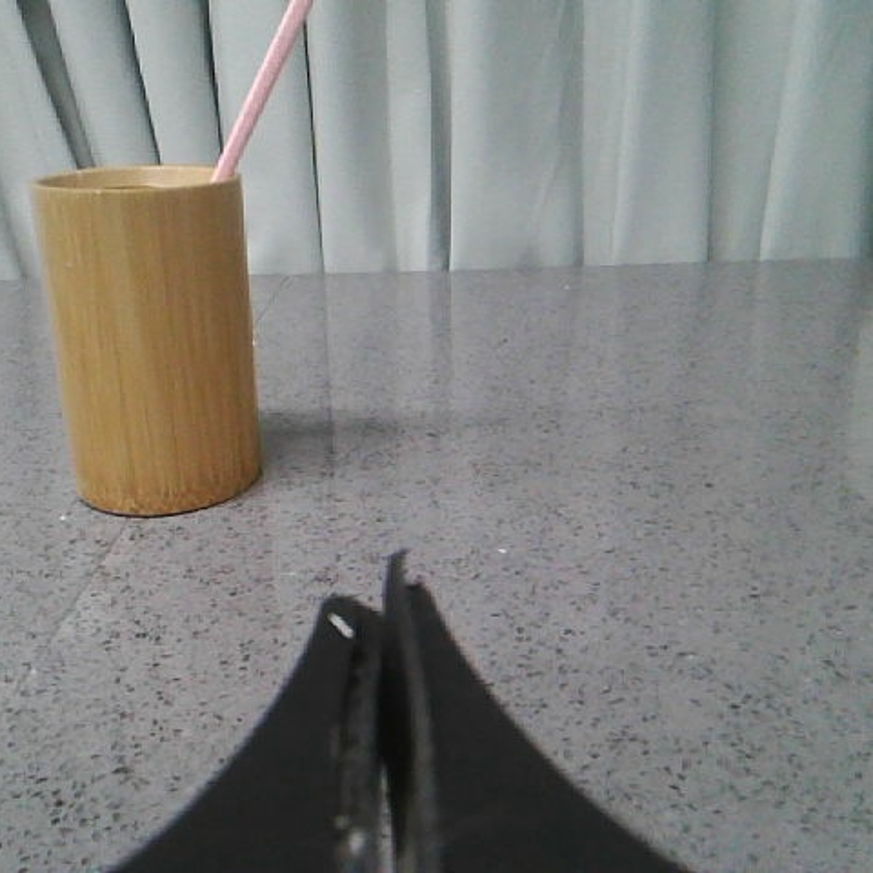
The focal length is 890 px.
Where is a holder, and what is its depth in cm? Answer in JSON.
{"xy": [151, 339], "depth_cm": 33.9}
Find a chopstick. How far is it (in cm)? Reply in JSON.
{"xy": [260, 84], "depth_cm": 33.9}
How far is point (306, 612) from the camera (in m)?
0.30
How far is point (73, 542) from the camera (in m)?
0.35
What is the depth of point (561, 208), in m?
0.73
